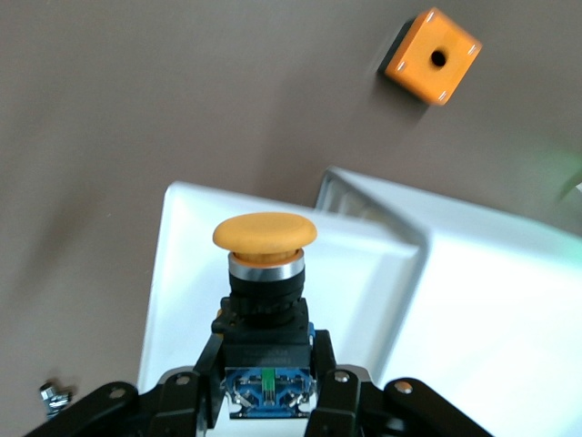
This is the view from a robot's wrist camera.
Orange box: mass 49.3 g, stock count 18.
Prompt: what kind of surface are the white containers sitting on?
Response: They're on a plain grey-brown surface.

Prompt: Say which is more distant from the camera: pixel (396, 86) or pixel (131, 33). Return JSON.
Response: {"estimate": "pixel (396, 86)"}

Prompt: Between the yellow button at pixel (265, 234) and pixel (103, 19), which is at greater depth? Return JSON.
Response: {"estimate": "pixel (103, 19)"}

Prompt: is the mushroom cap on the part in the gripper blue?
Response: No, the mushroom cap is yellow-orange.

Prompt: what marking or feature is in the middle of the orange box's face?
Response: There's a dark round hole in the middle of it.

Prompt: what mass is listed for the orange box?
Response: The orange box is listed at 49.3 g.

